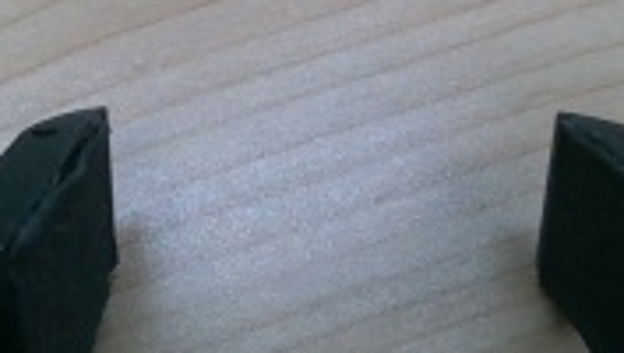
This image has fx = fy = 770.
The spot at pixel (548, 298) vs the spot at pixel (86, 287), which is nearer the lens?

It looks like the spot at pixel (86, 287) is nearer.

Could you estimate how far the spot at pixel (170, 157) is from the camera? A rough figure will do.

12 cm.

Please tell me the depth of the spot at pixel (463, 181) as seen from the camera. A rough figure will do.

Approximately 12 cm.

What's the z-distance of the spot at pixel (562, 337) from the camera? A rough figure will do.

Somewhere near 11 cm.

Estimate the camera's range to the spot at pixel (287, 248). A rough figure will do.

About 11 cm from the camera.

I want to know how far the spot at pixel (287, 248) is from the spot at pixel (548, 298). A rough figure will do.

They're about 4 cm apart.

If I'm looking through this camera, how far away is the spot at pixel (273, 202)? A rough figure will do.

Somewhere near 11 cm.

